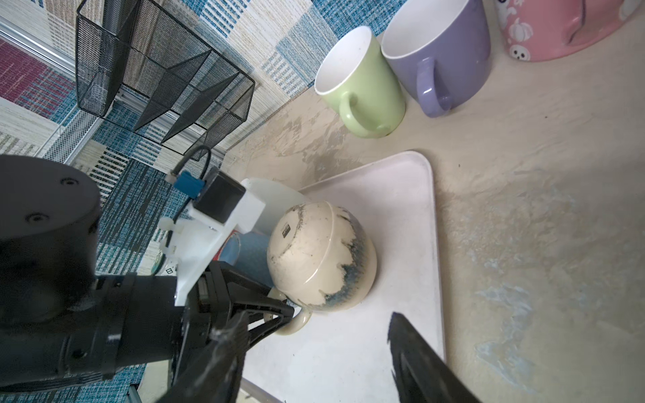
- measured fingertip distance to the cream mug at (321, 254) (millimetres): 96
- fingertips to the pink mug at (547, 28) (millimetres; positive means right and down and forward): [+178, -121, +154]
- vertical error from the tool axis to the white tray at (330, 363), wrist view (millimetres; positive means down): +163
- wrist-cam vertical offset from the gripper axis to the green mug at (357, 86) (millimetres; positive means down): -81
- fingertips to the green mug at (357, 86) along approach axis (millimetres): 207
